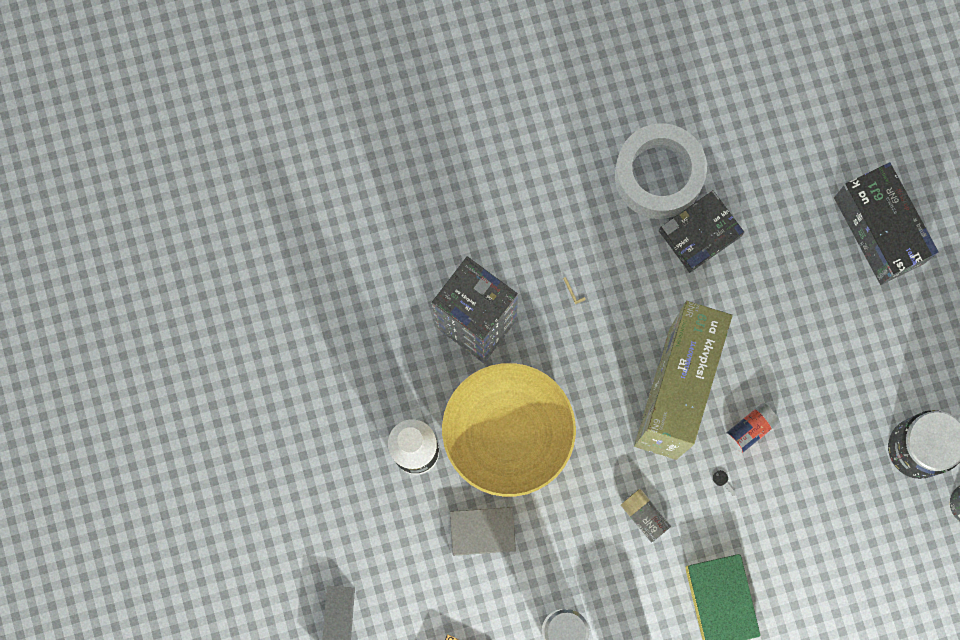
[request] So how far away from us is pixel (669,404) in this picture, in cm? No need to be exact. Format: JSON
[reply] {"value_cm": 206}
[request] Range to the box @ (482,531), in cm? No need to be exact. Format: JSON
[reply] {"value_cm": 223}
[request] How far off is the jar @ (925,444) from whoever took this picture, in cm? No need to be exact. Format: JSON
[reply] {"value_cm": 215}
